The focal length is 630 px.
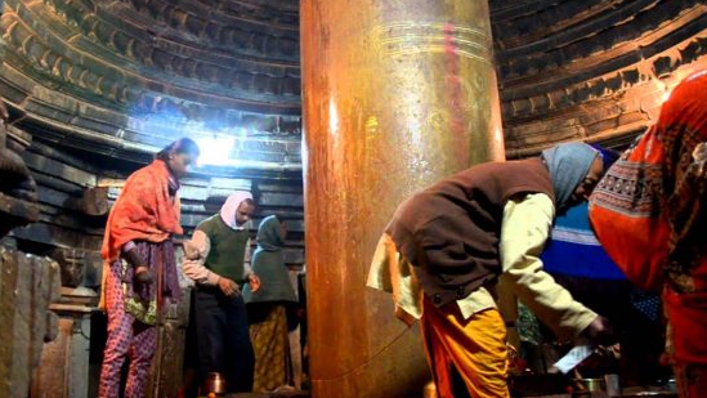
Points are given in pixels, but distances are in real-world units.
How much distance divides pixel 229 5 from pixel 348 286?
5300 millimetres

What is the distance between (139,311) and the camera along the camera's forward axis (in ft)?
11.8

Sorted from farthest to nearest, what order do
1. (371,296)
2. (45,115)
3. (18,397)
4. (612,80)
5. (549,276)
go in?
(612,80) > (45,115) > (371,296) > (549,276) > (18,397)

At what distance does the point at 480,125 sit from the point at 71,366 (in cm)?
428

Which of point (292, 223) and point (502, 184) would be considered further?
point (292, 223)

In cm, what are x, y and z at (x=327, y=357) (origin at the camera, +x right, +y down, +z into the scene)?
(-14, 86, 343)

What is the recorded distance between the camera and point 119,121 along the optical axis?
640 centimetres

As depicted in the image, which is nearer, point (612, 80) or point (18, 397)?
point (18, 397)

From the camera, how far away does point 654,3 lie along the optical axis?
679 cm

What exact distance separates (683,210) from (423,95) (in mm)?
2149

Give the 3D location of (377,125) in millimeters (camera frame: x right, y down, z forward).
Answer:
(136, -414, 3593)

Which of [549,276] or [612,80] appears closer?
[549,276]

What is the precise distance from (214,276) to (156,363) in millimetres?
1779

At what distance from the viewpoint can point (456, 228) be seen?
7.38 ft

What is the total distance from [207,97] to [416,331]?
4.93 m

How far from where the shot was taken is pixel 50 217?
6.01 meters

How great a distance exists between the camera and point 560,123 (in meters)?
7.24

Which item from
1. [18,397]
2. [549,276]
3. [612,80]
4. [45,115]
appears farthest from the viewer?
[612,80]

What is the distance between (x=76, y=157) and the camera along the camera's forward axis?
631 cm

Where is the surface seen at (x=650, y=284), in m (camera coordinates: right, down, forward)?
(0.80, 0.23, 1.75)

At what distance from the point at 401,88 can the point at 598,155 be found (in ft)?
4.97

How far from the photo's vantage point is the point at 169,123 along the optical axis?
6.96 m

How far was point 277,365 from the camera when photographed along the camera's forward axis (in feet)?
19.4
